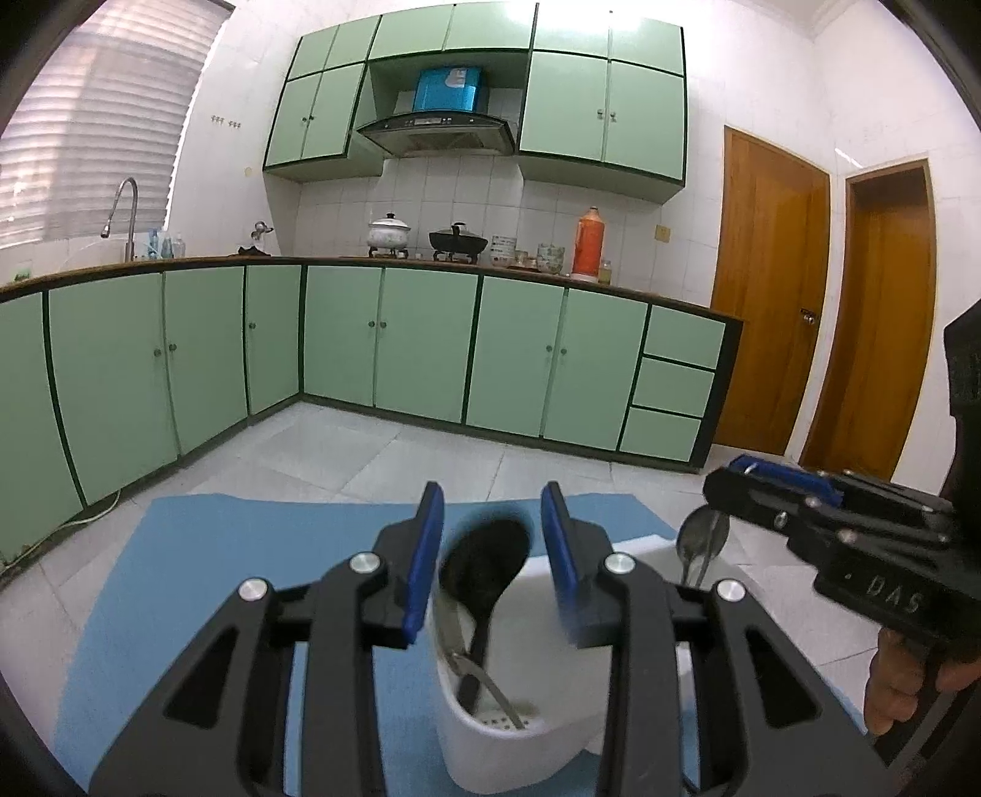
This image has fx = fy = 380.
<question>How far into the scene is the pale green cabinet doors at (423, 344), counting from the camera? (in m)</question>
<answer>1.7 metres.</answer>
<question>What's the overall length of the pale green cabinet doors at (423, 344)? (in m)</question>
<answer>0.7 metres.</answer>
